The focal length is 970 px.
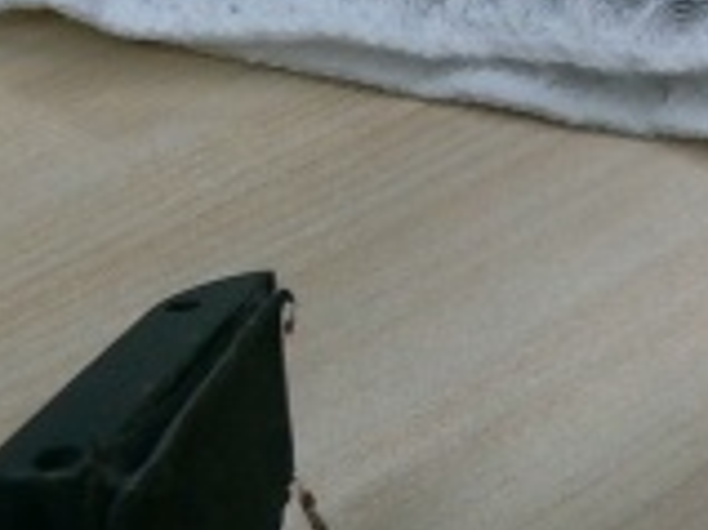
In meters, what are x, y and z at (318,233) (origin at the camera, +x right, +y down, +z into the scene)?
(-0.004, -0.004, 0.141)

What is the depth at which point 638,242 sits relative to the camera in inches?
5.23

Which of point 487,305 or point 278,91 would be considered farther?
point 278,91

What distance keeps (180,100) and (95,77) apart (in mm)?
14

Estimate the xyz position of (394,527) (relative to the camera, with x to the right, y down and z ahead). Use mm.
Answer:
(5, 32, 120)

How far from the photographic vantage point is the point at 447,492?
0.120m

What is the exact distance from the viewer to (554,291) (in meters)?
0.131

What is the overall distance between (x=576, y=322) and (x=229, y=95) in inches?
2.53

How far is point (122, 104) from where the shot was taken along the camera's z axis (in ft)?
0.511

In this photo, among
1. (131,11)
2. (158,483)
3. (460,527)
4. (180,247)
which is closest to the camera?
(158,483)

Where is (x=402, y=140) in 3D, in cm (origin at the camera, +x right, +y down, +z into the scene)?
(0.8, -1.9, 14.6)

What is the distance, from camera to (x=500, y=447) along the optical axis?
0.122 m

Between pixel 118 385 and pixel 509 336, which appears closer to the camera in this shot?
pixel 118 385

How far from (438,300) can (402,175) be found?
21 mm

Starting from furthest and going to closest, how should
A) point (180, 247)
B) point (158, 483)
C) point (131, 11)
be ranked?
point (131, 11) → point (180, 247) → point (158, 483)

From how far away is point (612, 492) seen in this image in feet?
0.385

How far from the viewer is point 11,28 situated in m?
0.167

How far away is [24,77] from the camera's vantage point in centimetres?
16.0

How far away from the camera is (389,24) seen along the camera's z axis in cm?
15.5

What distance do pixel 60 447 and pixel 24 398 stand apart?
0.223ft

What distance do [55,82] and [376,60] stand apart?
0.048 meters

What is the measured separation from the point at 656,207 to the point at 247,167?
0.060 m
